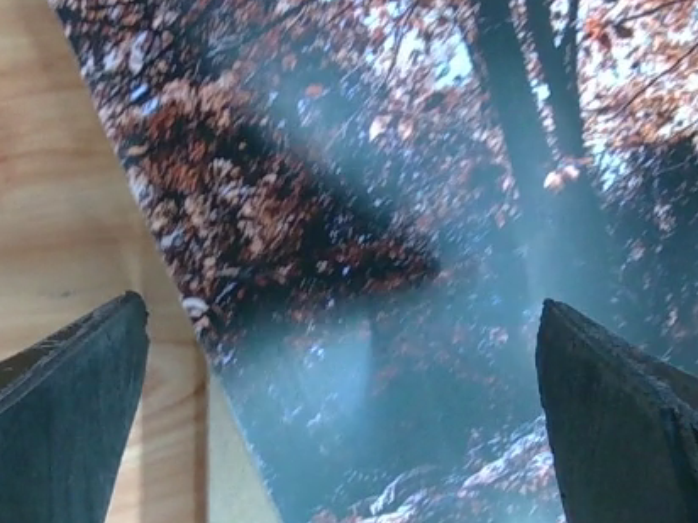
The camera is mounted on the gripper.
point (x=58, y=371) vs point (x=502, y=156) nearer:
Point (x=58, y=371).
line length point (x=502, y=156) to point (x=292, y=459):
0.08 m.
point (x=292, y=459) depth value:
0.16 m.
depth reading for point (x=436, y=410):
0.17 m.
